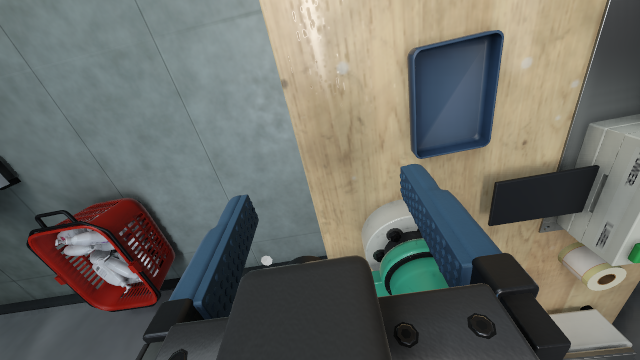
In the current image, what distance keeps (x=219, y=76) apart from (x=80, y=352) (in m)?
1.784

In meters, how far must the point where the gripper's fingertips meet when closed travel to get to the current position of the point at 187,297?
0.073

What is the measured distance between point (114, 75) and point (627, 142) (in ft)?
5.275

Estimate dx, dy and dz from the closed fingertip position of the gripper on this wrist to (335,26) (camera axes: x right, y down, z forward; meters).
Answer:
(0.015, -0.187, 0.160)

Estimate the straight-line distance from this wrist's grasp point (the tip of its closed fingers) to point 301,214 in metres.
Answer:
1.408

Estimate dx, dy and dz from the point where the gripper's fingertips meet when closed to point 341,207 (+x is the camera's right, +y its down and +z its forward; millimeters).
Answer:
(33, 39, 286)

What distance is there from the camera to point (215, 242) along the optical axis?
0.319 ft

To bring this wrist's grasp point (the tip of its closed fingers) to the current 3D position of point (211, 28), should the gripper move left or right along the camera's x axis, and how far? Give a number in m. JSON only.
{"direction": "left", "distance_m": 0.459}

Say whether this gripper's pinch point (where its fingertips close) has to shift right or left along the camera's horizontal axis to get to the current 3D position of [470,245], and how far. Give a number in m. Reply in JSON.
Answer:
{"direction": "right", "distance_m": 0.041}

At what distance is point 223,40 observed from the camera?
1.058m

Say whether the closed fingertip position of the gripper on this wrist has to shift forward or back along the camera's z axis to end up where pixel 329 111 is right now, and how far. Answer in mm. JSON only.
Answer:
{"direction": "forward", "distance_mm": 208}

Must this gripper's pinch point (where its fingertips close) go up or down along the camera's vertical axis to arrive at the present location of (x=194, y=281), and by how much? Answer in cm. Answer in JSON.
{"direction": "down", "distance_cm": 2.6}

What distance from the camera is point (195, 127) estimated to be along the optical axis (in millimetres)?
1245

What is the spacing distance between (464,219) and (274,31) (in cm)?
29.8

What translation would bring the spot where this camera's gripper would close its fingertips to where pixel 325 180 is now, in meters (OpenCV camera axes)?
(0.006, -0.007, 0.261)

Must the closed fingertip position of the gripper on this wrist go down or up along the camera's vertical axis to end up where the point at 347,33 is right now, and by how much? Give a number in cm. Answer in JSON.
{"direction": "up", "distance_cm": 18.0}

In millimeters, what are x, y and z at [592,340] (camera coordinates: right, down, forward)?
(536, 316, 485)

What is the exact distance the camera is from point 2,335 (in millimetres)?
1674

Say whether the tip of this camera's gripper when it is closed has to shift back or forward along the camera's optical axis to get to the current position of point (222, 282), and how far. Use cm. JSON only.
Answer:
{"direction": "back", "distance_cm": 4.0}

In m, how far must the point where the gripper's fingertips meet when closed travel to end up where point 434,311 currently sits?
0.081
